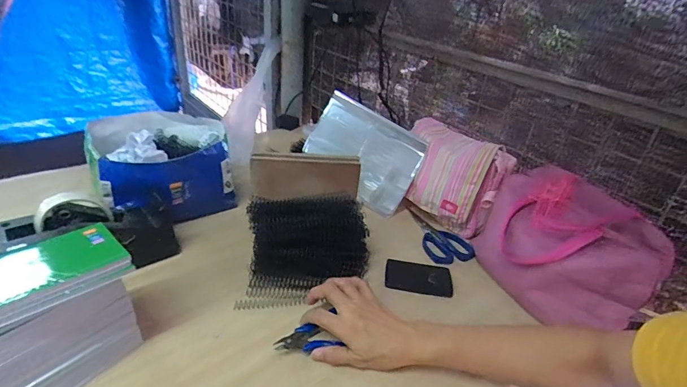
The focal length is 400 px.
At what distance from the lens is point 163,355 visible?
18.55 inches

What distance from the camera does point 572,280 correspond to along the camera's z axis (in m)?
0.54

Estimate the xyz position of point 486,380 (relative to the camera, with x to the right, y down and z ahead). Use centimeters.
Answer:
(16.7, 21.9, 46.3)

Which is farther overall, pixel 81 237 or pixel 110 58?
pixel 110 58

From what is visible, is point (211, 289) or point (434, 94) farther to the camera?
point (434, 94)

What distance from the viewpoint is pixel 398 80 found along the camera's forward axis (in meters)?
0.93

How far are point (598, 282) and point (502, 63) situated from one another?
0.41 metres

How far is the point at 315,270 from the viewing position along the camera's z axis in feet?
1.94

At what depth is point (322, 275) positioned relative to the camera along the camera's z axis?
1.941 ft

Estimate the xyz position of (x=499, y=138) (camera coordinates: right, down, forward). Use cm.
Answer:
(30.9, -10.8, 78.4)

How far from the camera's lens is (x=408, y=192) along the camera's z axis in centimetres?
80.8

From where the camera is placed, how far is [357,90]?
1.09 meters

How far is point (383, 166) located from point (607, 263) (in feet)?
1.37

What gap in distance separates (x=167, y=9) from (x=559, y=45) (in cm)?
177.8

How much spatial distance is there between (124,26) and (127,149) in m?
1.55

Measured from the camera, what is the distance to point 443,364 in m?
0.46

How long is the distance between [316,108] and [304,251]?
0.77 metres

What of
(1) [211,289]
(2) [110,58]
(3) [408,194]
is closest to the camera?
(1) [211,289]

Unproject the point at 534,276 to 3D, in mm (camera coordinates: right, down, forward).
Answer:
(274, 119, 566)

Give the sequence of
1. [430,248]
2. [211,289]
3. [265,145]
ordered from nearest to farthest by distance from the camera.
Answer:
[211,289] < [430,248] < [265,145]

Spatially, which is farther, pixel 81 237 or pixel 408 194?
pixel 408 194

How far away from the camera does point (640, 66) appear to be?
2.104ft

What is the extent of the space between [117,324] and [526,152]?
0.71 metres
